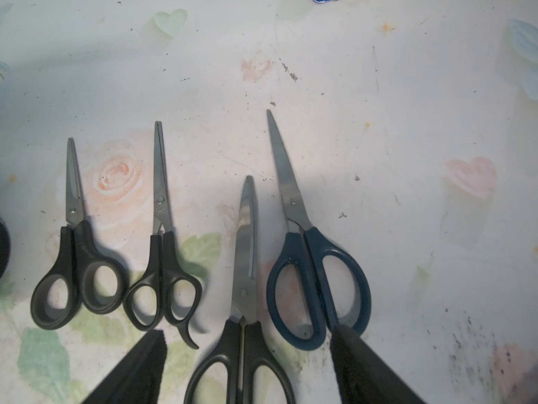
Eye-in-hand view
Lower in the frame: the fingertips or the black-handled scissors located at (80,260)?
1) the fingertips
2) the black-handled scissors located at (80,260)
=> 1)
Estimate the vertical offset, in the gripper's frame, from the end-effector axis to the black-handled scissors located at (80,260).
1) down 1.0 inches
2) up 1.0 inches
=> 1)
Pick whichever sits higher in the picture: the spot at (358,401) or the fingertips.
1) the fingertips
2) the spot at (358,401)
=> 1)
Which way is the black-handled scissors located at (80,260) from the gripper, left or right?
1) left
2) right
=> 1)
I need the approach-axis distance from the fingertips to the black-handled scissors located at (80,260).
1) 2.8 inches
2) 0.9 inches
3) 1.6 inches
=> 1)
